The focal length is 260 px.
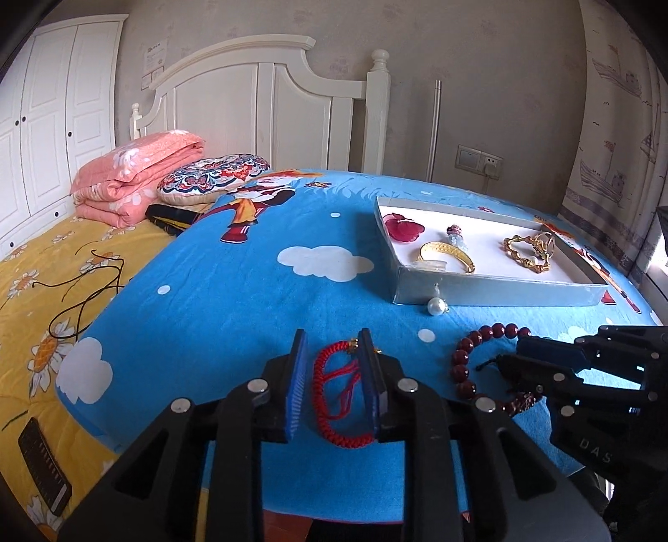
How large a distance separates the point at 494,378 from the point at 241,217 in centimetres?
32.9

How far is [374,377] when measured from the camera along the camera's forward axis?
0.08 m

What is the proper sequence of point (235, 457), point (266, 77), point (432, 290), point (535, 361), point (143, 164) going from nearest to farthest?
1. point (235, 457)
2. point (535, 361)
3. point (432, 290)
4. point (143, 164)
5. point (266, 77)

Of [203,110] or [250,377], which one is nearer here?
[250,377]

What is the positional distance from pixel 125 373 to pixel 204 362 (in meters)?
0.06

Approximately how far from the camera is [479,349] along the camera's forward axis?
0.506 feet

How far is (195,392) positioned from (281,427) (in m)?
0.09

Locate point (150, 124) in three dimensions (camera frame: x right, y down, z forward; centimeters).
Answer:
(-107.7, -88.7, 103.5)

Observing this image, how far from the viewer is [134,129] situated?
1.07 meters

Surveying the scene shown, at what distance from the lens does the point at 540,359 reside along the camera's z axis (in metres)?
0.12

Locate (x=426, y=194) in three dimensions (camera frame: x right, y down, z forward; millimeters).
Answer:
(181, -156, 463)

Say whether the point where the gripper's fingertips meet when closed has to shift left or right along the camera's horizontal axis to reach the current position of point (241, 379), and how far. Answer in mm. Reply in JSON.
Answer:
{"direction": "left", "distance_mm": 52}

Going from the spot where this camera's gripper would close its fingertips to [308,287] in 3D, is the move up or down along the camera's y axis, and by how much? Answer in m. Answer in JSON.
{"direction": "up", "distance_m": 0.024}

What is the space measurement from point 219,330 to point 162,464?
12.8 cm

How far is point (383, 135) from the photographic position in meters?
0.78

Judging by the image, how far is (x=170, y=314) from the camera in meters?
0.17

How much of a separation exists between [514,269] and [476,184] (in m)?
0.71

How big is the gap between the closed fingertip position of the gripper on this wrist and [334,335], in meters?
0.03

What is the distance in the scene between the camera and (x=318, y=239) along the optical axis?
10.78 inches

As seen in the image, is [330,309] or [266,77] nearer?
[330,309]

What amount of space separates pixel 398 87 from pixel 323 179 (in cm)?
58.7

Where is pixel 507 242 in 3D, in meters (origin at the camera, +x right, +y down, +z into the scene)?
(0.226, -0.041, 0.278)

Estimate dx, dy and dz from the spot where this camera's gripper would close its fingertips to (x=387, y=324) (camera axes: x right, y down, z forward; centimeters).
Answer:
(3.8, 0.0, 4.3)

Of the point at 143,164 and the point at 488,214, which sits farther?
the point at 143,164

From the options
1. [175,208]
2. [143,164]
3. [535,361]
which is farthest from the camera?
[143,164]

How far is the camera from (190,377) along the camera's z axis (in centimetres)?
12.6

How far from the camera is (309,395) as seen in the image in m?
0.13
